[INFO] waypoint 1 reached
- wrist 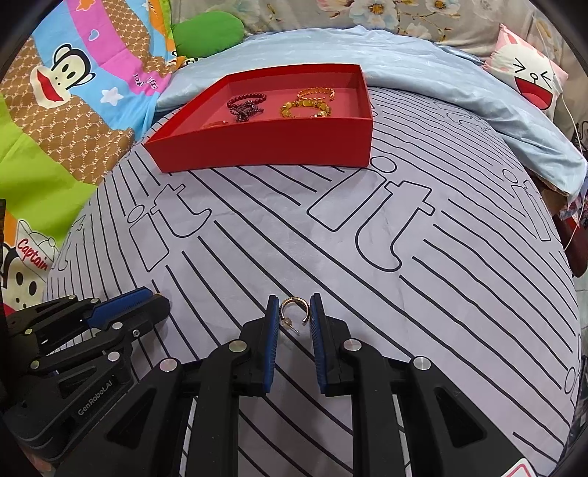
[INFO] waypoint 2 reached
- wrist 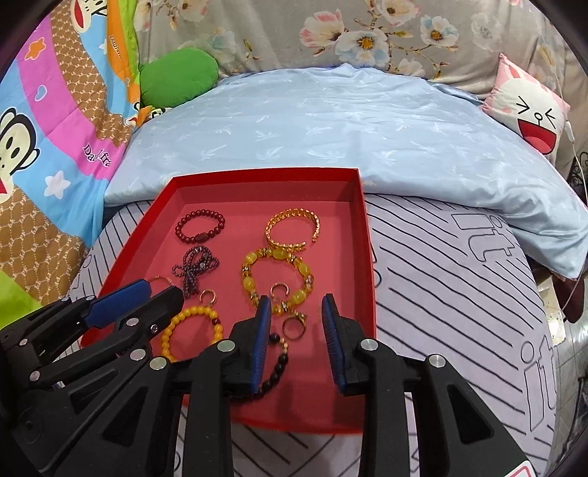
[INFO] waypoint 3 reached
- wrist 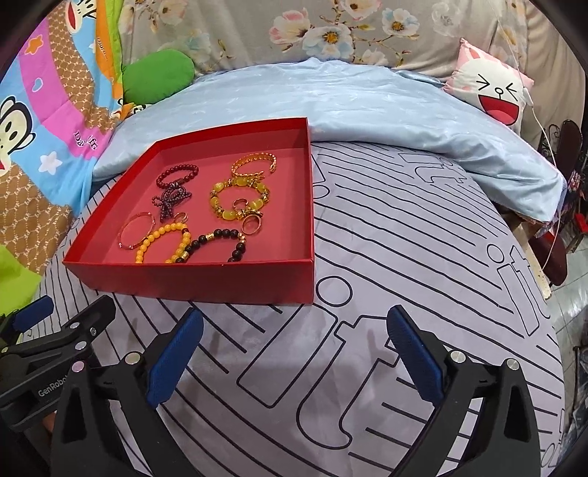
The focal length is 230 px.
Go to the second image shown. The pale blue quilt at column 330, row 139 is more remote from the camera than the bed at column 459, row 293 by 13.8 cm.
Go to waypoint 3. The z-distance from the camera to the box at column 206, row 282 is 13.4 cm.
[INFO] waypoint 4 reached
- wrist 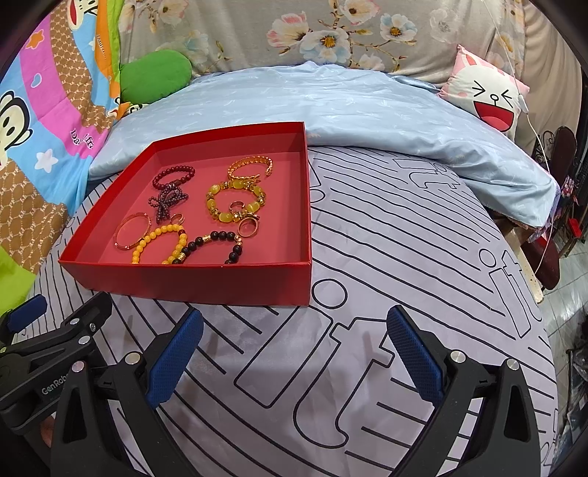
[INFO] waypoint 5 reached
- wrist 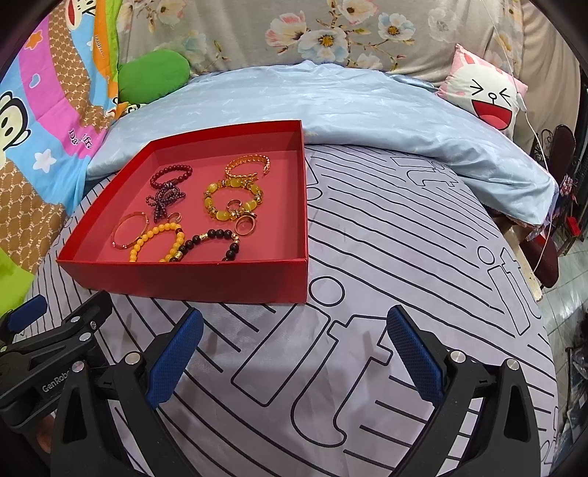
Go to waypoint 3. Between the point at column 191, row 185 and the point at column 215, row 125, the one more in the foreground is the point at column 191, row 185.
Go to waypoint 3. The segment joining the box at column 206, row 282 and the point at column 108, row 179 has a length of 41.6 cm.
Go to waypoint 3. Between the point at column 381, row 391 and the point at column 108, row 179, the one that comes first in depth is the point at column 381, row 391.
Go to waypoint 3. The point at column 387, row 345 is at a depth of 13.1 cm.
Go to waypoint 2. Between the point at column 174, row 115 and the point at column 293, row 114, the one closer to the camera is the point at column 293, row 114.
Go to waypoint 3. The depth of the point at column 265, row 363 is 13.0 cm.
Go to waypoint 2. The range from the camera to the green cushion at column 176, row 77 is 59.1 cm.
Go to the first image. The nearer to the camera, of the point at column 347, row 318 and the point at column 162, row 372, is the point at column 162, row 372.
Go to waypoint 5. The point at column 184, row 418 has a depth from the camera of 10.3 cm.
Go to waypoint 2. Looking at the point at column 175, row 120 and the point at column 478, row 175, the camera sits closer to the point at column 478, row 175.
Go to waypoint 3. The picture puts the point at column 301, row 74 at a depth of 63.5 cm.
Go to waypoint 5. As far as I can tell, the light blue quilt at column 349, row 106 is 37.8 cm from the camera.
